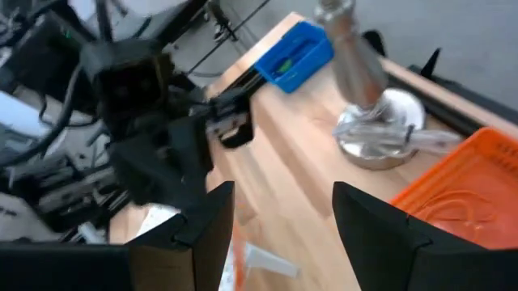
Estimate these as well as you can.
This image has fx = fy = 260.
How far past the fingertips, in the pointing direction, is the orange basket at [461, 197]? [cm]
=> 18.4 cm
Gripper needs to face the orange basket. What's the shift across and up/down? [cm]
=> 24.0 cm to the right and 11.7 cm down
